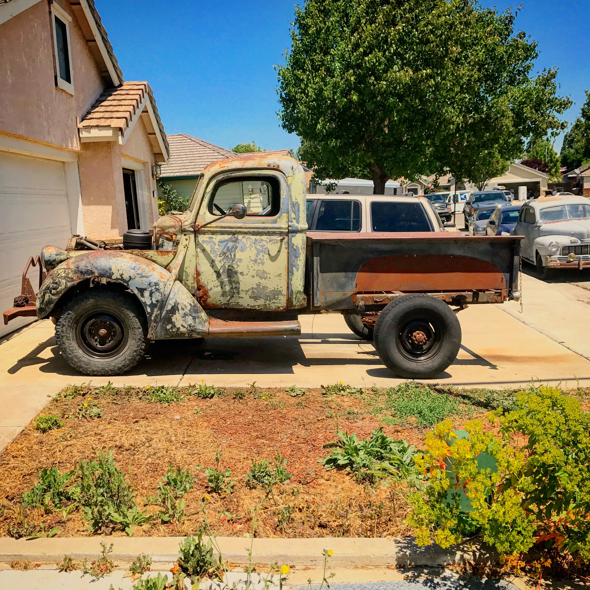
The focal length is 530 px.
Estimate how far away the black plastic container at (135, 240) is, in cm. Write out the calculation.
Edge pixels: (123, 239), (151, 239)
Physical size ≈ 34.1 cm
Size in the image = 151 − 123 = 28 px
Depth = focal length × physical size ÷ size in the image = 530 × 34.1 ÷ 28 = 645.5 cm
